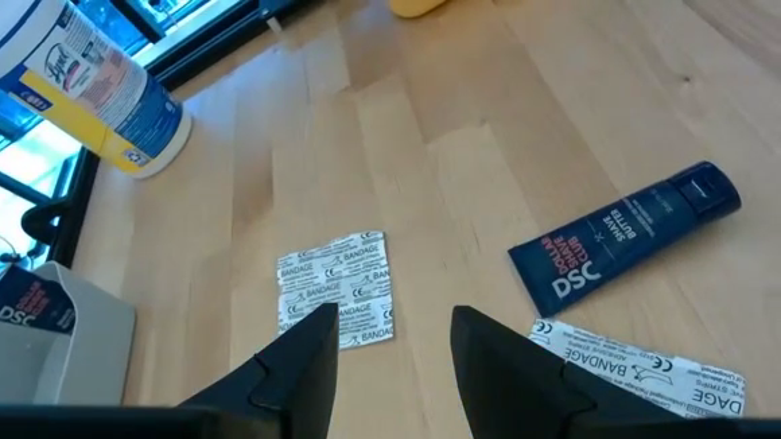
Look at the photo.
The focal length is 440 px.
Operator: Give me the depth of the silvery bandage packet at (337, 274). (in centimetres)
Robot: about 31.5 centimetres
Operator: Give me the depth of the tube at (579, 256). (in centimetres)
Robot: about 22.9 centimetres
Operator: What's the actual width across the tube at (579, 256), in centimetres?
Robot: about 3.2 centimetres
